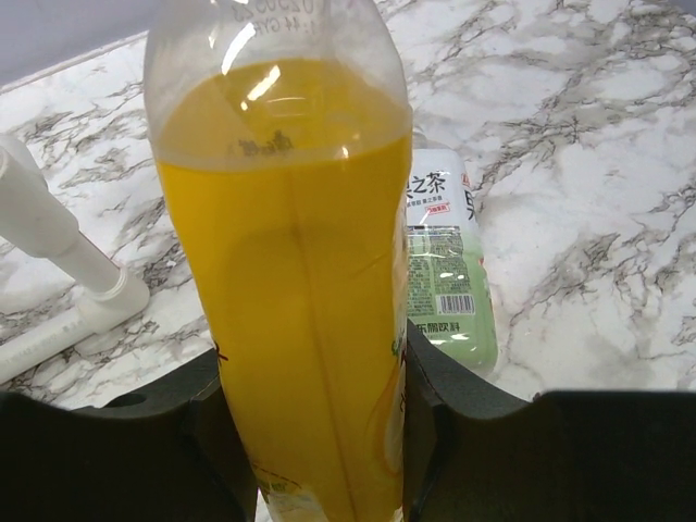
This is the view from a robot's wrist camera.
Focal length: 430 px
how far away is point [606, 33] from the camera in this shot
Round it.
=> ~49 cm.
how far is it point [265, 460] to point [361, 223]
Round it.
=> ~6 cm.
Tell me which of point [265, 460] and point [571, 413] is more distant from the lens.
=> Point [265, 460].
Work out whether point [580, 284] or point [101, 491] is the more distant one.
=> Point [580, 284].
